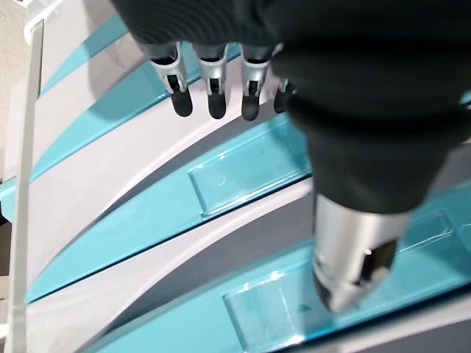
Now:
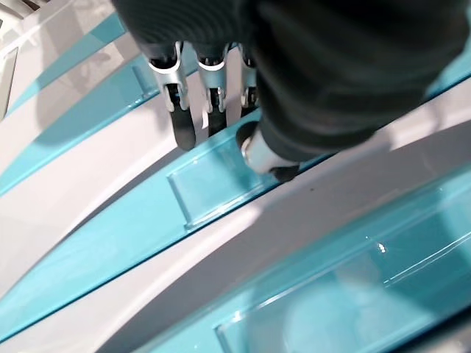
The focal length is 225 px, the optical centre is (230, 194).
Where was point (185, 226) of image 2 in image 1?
[202, 215]
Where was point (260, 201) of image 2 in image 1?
[265, 198]
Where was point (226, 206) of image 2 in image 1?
[236, 200]
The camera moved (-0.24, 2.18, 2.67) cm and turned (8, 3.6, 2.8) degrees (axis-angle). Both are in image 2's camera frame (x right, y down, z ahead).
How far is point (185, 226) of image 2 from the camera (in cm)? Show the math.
In image 1: (202, 215)
Lens distortion: small
With the camera's turn undone = (202, 215) rotated by (-8, -3.6, -2.8) degrees = (189, 249)
Shift in y = 249 - 226 = 23 px
Pixels from centre = 249 - 194 = 55 px
Depth = (focal length × move down - pixels from centre × move ahead) / shift = (225 × 2.18 - 55 × 2.67) / 23 = (490.5 - 146.85) / 23 = 343.65 / 23 = 14.9 cm
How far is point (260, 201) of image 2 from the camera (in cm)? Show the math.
In image 1: (265, 198)
Lens distortion: small
With the camera's turn undone = (265, 198) rotated by (-8, -3.6, -2.8) degrees = (252, 228)
Shift in y = 228 - 201 = 27 px
Pixels from centre = 228 - 194 = 34 px
Depth = (focal length × move down - pixels from centre × move ahead) / shift = (225 × 2.18 - 34 × 2.67) / 27 = (490.5 - 90.78) / 27 = 399.72 / 27 = 14.8 cm
